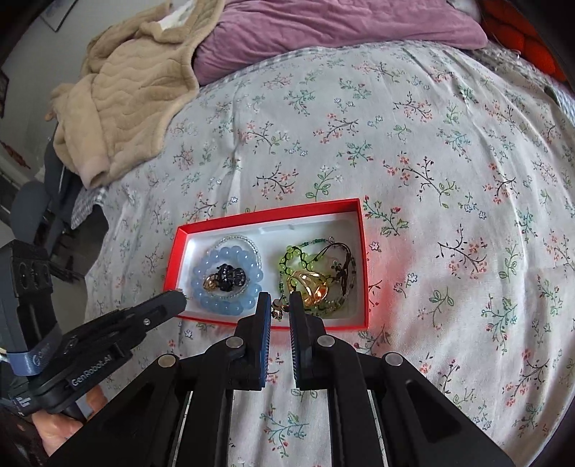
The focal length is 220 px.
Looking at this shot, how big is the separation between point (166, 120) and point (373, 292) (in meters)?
0.51

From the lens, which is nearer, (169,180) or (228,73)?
(169,180)

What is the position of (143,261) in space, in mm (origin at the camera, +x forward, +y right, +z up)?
(302, -219, -29)

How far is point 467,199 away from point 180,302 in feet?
0.91

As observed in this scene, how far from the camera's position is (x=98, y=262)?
0.44 meters

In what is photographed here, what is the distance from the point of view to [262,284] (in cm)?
17.8

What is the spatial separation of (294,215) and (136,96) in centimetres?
62.0

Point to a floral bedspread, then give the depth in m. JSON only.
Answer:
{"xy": [448, 144], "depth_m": 0.180}

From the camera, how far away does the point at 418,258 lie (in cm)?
16.5

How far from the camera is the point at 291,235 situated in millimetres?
184

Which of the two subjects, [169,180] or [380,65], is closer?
[380,65]

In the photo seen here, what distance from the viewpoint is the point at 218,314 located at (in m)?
0.17

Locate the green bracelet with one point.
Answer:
[292, 254]

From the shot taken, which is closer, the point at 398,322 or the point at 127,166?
the point at 398,322

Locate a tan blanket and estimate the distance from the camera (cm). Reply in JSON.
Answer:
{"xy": [122, 90], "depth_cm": 45.1}

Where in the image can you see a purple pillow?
(323, 21)

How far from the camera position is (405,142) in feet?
0.67

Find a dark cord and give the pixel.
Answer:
[348, 255]

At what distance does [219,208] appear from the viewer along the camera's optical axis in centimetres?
27.3

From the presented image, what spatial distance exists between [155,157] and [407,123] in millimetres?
466

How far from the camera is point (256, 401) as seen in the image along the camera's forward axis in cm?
16.7

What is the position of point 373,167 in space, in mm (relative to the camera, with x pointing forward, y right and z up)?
(212, 99, 81)
